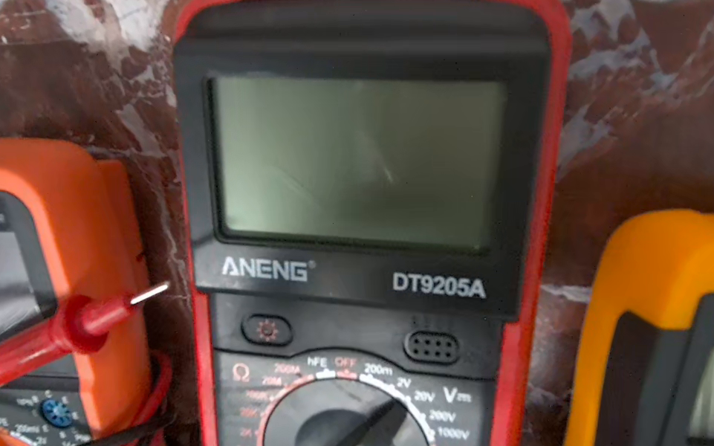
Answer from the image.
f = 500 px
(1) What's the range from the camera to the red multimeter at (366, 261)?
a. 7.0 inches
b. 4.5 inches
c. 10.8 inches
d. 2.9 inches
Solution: b
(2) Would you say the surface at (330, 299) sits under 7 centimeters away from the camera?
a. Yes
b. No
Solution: b
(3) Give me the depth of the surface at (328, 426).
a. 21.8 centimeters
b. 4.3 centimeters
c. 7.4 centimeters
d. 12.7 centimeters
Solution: d
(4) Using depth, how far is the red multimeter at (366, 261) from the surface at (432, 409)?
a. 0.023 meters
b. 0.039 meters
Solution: b
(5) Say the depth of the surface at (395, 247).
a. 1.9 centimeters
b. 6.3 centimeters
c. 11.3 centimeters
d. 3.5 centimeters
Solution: c
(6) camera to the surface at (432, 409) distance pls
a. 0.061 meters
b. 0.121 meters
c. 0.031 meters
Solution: b
